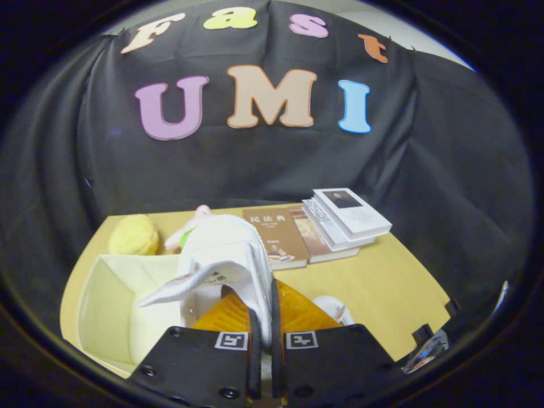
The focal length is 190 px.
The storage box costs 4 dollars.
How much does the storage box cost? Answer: The storage box costs 4 dollars.
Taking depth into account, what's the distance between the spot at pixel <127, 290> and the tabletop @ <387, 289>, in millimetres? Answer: Approx. 654 mm.
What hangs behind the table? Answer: A black cloth backdrop
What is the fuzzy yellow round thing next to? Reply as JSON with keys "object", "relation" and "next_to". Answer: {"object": "fuzzy yellow round thing", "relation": "next to", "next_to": "open cream-coloured box"}
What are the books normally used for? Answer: Reading
